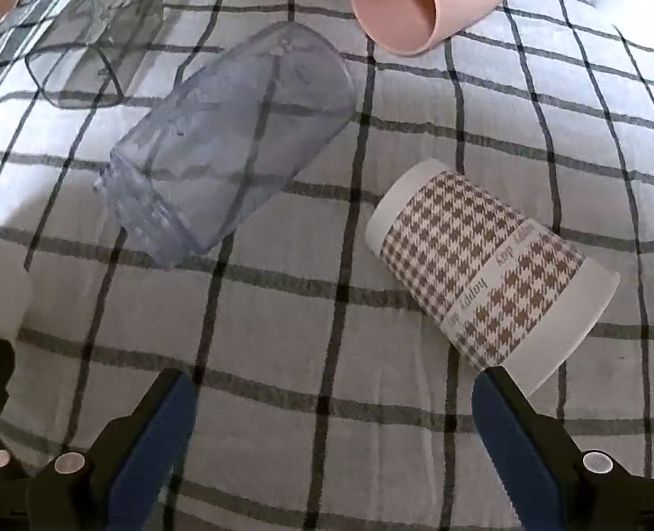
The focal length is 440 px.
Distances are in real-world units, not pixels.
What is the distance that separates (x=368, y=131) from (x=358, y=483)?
18.3 centimetres

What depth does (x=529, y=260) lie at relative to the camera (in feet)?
0.469

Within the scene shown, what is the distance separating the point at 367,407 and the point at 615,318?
0.142 m

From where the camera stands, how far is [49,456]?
0.558 ft

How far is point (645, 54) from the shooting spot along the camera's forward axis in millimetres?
285

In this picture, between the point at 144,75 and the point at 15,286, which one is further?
the point at 144,75

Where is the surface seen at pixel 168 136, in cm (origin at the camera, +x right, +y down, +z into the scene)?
(-6.3, -5.1, 16.1)

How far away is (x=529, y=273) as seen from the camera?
0.462ft

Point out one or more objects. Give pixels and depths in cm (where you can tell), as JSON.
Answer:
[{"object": "houndstooth paper cup", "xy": [490, 277], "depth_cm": 14.7}, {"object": "clear plastic jar", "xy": [230, 146]}]

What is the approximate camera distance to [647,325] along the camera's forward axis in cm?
19.6

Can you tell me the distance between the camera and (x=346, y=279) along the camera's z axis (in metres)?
0.206

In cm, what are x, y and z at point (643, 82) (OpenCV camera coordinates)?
(26.3, -15.1, 27.0)

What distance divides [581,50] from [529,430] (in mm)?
327

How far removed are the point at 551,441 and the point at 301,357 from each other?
128 millimetres

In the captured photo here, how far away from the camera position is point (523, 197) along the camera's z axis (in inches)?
8.86

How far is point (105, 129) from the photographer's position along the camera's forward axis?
24.2 cm

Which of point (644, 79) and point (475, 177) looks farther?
point (644, 79)

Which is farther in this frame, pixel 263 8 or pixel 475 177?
pixel 263 8
